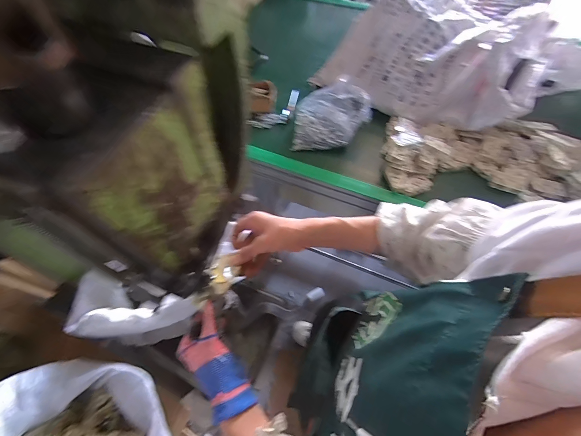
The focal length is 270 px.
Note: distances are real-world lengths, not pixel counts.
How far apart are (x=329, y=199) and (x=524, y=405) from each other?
27.06 inches

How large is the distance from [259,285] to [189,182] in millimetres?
1256

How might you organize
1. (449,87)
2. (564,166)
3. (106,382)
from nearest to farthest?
1. (106,382)
2. (564,166)
3. (449,87)

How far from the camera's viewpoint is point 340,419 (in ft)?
0.894

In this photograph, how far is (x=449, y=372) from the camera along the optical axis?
0.183 m

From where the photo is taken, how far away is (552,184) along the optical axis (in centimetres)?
73.4

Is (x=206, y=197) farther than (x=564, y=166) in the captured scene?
No

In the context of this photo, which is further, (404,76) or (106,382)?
(404,76)

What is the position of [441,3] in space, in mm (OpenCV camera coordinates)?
(541, -767, 982)

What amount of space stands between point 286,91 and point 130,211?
1014mm

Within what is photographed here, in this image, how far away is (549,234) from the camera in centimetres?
19.6

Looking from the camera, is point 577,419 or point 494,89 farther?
point 494,89

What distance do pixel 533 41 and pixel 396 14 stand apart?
1.403 ft

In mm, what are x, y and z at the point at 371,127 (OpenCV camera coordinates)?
(257, -290, 876)

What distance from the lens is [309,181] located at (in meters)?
0.801

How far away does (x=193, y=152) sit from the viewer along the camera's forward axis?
19.7cm

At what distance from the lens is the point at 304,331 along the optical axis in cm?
126.3

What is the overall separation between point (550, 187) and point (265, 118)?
0.835 metres

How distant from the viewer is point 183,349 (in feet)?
1.161

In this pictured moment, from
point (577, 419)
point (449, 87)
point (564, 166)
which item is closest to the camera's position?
point (577, 419)

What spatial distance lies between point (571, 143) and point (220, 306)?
102.7cm

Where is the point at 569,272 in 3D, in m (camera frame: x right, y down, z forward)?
(0.185, 0.036, 0.182)

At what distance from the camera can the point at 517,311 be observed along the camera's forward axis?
0.627 ft
